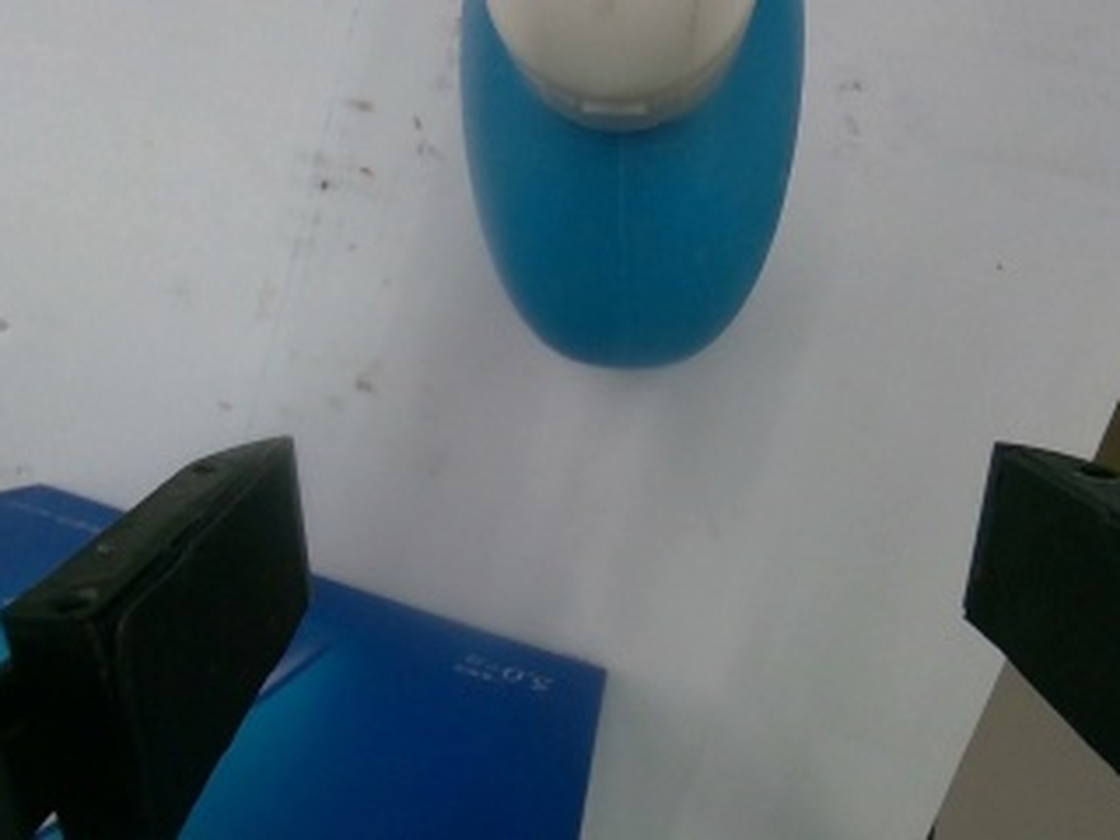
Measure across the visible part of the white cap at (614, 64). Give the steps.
True size ≈ 2.5 cm
Edges: (519, 64), (729, 64)
Apparent size = 729 - 519 = 210 px
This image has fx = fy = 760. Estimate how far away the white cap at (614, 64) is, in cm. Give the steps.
Depth = focal length × true size / apparent size = 760 × 2.5 / 210 = 9.0 cm
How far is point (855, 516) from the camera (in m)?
0.276
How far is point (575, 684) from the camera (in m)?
0.274
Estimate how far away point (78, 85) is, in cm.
29.1
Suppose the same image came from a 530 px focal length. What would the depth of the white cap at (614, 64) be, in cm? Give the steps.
Depth = focal length × true size / apparent size = 530 × 2.5 / 210 = 6.3 cm
